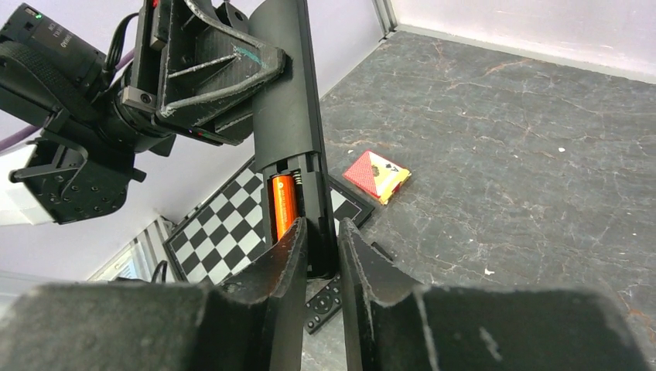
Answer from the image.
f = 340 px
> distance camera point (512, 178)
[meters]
0.457 meters
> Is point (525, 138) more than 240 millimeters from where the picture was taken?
yep
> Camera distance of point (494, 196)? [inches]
17.9 inches
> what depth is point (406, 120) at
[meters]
0.604 meters
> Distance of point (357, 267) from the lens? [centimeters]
9.1 centimeters
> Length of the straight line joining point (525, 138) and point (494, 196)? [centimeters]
10.7 centimeters
